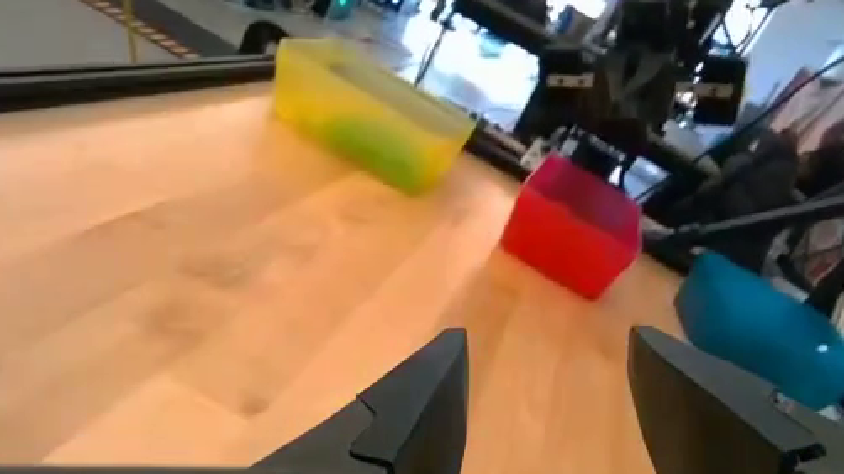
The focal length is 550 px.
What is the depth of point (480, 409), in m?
0.32
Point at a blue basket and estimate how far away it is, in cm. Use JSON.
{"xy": [757, 328], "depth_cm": 53.6}
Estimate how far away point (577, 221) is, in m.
0.50
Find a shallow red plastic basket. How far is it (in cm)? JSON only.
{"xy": [570, 234], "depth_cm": 50.5}
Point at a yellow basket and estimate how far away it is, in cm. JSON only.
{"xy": [374, 118], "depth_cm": 50.8}
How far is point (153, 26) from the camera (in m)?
2.64
